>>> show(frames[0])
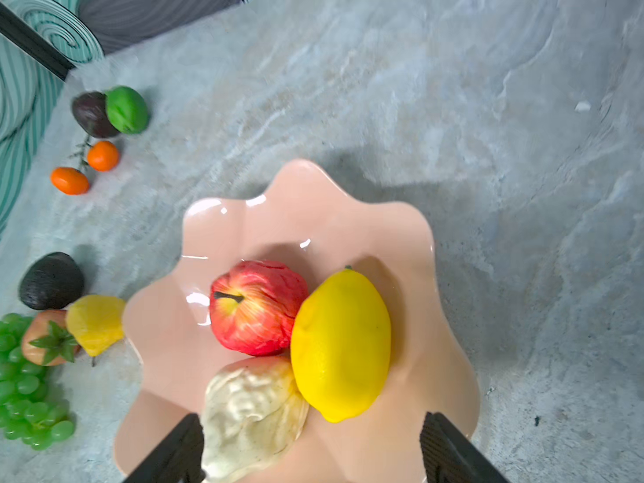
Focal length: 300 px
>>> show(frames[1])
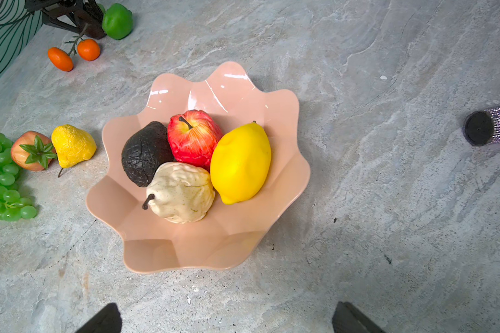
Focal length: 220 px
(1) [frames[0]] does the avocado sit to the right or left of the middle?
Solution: left
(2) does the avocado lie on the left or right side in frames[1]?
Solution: left
